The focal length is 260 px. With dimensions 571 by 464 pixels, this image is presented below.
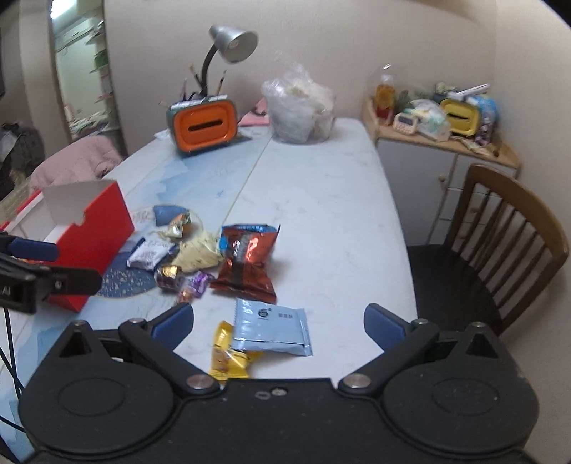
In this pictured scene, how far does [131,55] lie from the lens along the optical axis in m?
0.916

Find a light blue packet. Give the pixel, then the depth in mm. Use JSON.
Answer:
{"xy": [271, 327], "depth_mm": 269}

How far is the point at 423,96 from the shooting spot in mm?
819

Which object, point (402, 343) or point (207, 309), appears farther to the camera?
point (207, 309)

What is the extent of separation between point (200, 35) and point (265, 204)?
0.950 meters

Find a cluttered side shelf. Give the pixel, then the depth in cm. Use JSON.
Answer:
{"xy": [439, 125], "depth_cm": 69.7}

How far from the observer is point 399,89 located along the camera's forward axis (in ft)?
2.690

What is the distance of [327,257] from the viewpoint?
383 millimetres

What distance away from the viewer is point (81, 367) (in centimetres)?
5.0

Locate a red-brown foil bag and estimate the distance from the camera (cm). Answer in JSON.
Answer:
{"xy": [246, 264], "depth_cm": 31.1}

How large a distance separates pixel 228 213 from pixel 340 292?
0.250 meters

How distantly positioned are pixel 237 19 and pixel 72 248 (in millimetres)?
1058

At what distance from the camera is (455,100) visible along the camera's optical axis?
0.730 m

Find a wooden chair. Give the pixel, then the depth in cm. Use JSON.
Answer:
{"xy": [500, 243], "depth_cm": 64.2}

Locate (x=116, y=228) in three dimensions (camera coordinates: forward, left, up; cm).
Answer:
(39.7, 28.2, 2.4)

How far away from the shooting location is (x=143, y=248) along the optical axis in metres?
0.387

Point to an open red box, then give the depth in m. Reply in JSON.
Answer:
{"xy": [96, 235], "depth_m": 0.347}

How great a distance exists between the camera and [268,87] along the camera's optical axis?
0.682 meters

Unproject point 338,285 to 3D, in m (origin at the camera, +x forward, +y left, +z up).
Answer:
(0.343, -0.078, -0.056)

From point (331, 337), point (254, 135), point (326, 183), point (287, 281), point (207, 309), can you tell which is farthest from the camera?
point (254, 135)

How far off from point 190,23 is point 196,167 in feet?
2.629

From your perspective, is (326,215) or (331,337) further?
(326,215)

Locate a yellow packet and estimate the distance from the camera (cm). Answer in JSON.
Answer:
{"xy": [226, 353], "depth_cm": 23.7}
